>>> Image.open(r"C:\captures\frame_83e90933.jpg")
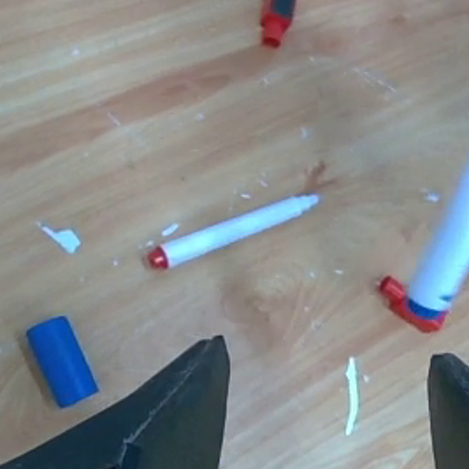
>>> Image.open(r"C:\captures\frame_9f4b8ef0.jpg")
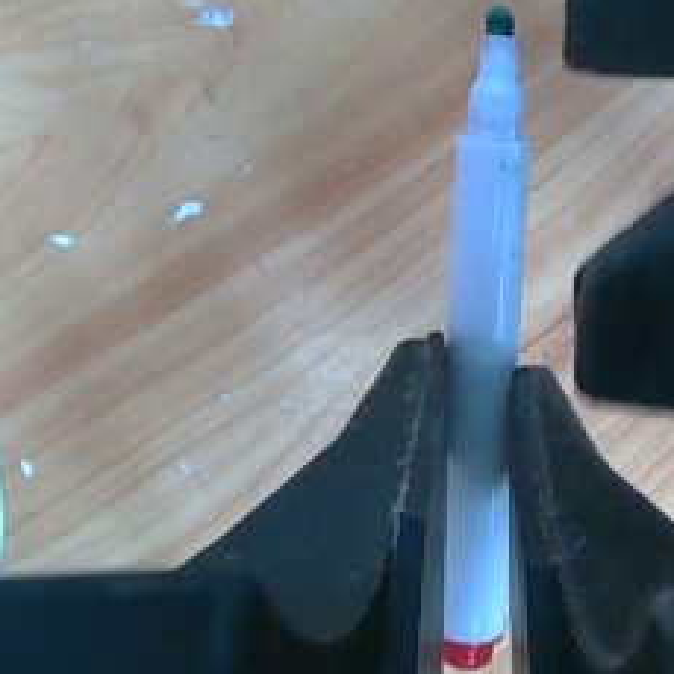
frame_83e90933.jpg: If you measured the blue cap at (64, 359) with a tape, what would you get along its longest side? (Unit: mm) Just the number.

31

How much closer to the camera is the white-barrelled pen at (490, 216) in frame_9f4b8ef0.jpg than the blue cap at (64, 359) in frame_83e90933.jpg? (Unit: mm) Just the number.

103

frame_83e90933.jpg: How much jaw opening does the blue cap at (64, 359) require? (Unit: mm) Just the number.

15

